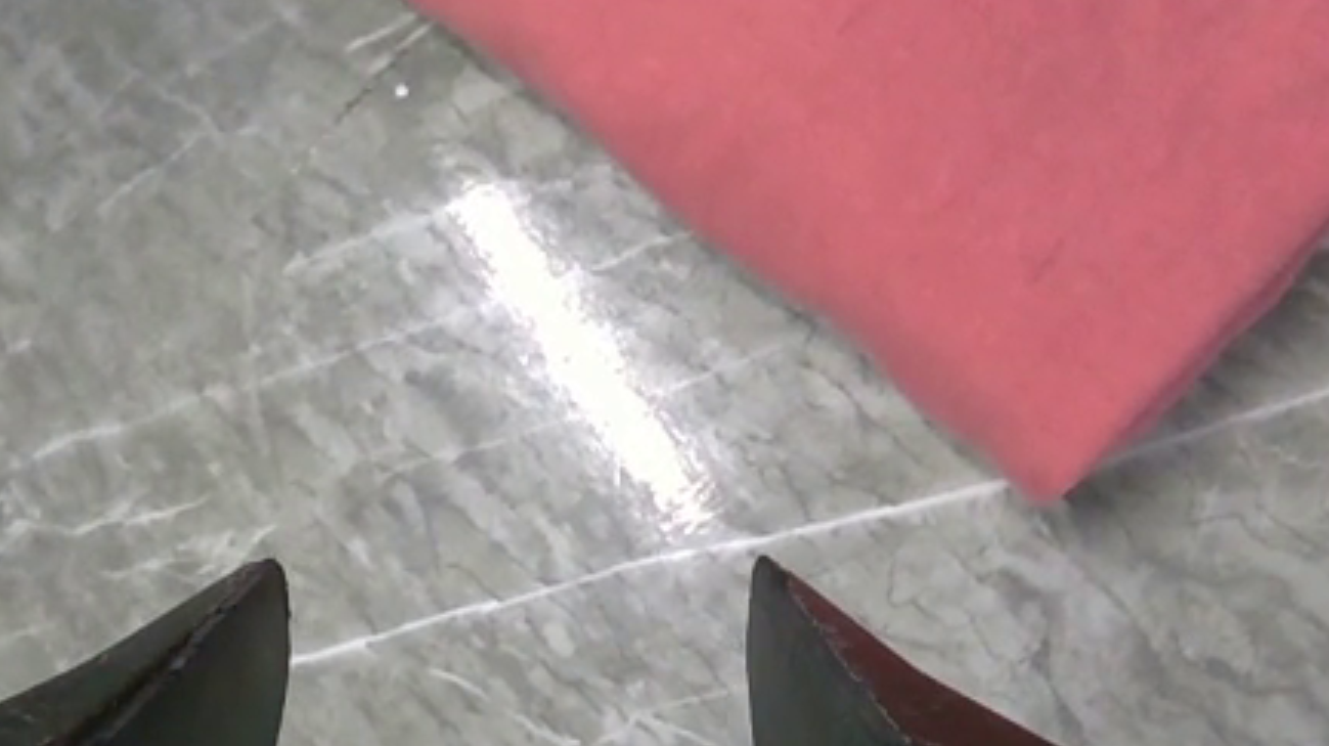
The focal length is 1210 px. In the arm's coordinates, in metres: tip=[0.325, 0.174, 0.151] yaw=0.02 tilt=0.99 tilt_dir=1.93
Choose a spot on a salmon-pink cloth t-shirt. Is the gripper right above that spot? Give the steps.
Salmon-pink cloth t-shirt: at (1011, 29)
Going straight down, the gripper lands at: (813, 547)
Offset right in the picture ≈ 0.046 m
Offset up in the picture ≈ 0.103 m
Picture right, in the arm's axes = (cos(yaw), sin(yaw)) = (cos(0.02), sin(0.02)) = (1.000, 0.020)
Picture up, in the arm's axes = (-sin(yaw), cos(yaw)) = (-0.020, 1.000)
Move = offset right · picture right + offset up · picture up = 0.046 · (1.000, 0.020) + 0.103 · (-0.020, 1.000) = (0.044, 0.104) m
New position = tip + move = (0.325, 0.174) + (0.044, 0.104) = (0.369, 0.278) m
Length of the move = √(0.044² + 0.104²) = 0.113 m
Lined up (within 0.02 m)? 0.113 ≥ 0.02, so no
